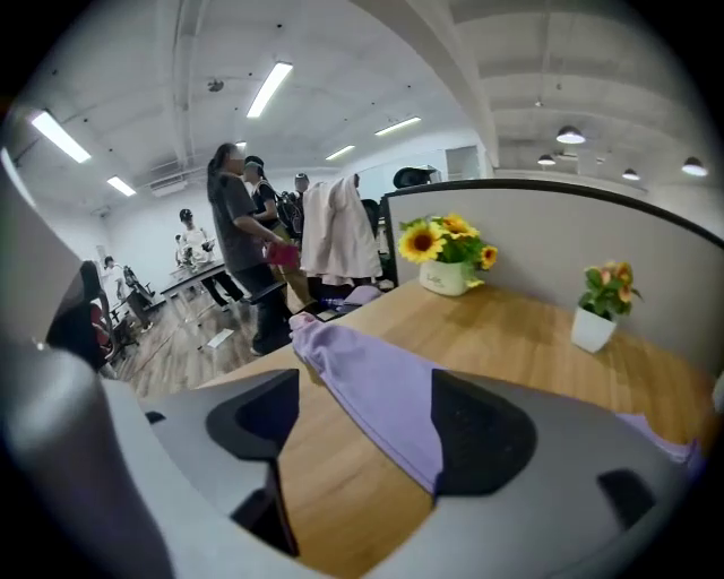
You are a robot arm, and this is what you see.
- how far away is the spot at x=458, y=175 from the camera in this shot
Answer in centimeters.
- Roughly 357.6 cm from the viewpoint.
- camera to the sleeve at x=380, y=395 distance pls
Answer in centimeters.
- About 18.9 cm.
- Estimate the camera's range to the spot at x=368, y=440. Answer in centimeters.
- Roughly 14.4 cm.
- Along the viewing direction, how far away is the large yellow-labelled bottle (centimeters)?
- I can't answer that: there isn't a large yellow-labelled bottle in the photo.
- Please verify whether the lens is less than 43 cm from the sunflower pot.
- Yes.
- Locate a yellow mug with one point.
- I can't spot any yellow mug.
